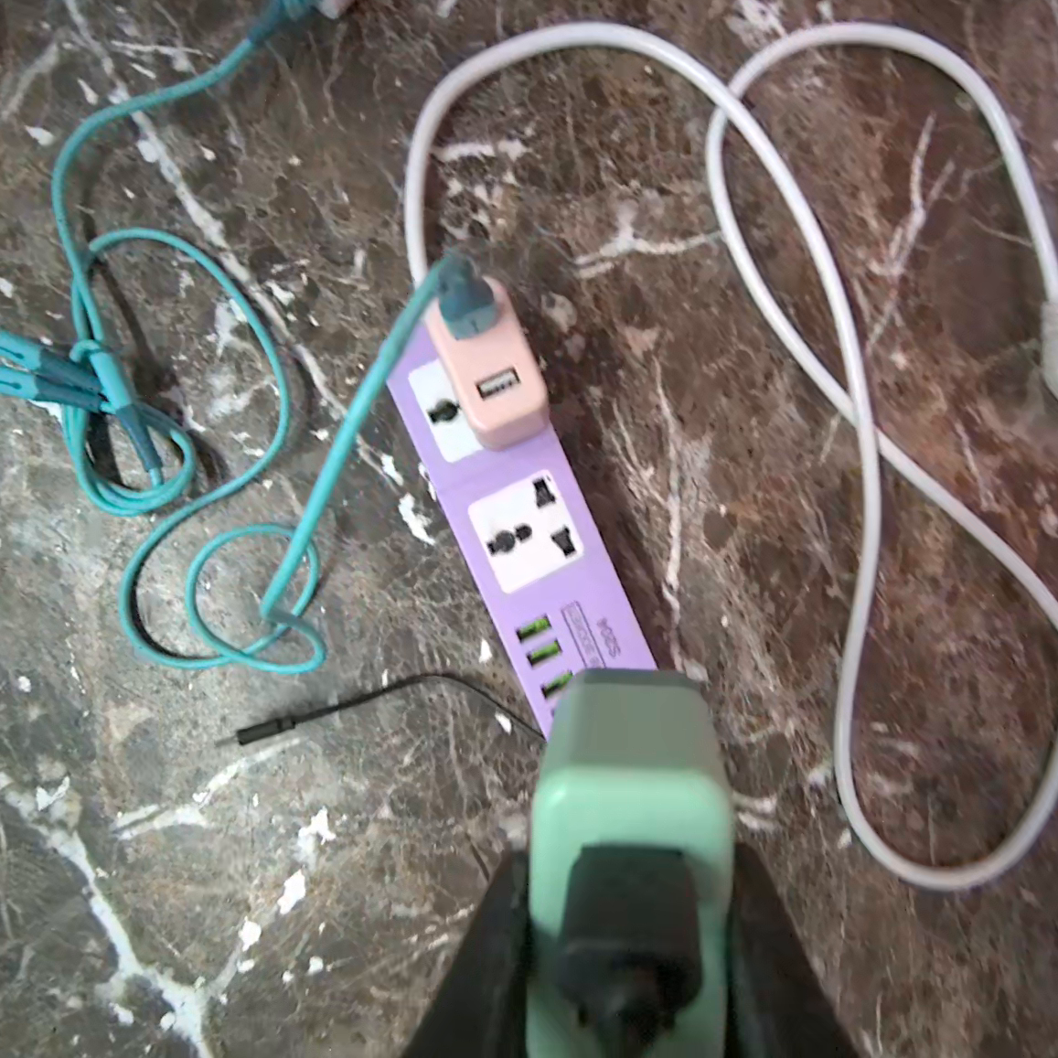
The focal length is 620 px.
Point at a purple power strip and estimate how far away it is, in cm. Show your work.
Position in the image: (575, 594)
Endpoints: (457, 541), (577, 487)
Apparent size = √((577 - 457)² + (541 - 487)²) = 132 px
Physical size ≈ 4.8 cm
Depth = focal length · physical size / apparent size = 620 · 4.8 / 132 = 22.5 cm
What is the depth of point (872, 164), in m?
0.293
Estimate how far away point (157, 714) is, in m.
0.232
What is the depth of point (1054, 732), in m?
0.304
